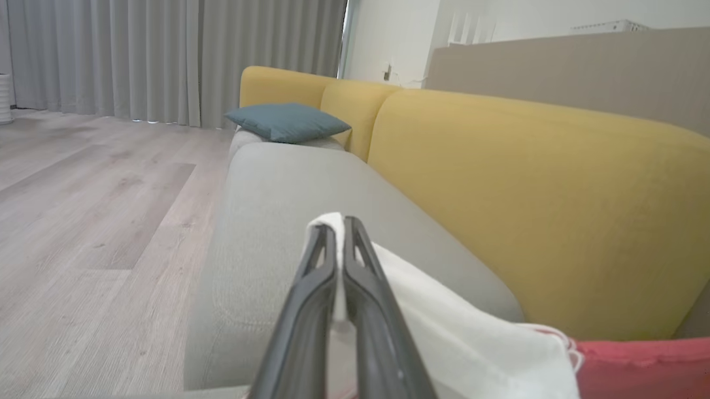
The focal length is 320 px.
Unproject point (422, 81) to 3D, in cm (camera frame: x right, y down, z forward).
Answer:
(35.9, -62.8, 172.2)

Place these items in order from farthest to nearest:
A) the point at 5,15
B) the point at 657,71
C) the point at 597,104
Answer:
the point at 5,15 → the point at 597,104 → the point at 657,71

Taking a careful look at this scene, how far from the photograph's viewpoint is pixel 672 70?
697 millimetres

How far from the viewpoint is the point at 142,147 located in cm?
217.2

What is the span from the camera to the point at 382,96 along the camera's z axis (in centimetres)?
149.4

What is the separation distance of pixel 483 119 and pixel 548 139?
0.215 m

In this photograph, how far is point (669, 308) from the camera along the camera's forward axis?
1.872 ft

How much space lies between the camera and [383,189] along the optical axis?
101.3 centimetres

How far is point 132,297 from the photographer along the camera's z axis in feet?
2.767

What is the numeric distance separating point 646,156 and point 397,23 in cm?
189.2

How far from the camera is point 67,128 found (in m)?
2.307

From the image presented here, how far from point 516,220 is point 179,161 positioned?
2017 millimetres

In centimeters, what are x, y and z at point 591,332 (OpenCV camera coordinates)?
(40.3, 22.6, 55.0)

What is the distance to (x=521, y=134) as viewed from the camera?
696 mm

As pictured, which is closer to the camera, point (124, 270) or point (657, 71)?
point (657, 71)

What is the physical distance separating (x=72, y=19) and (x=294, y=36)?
6.506 ft

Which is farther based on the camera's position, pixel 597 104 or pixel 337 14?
pixel 337 14

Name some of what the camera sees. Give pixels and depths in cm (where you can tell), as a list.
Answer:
- blue cushion (288, 121): 147.8 cm
- red cloth (658, 368)
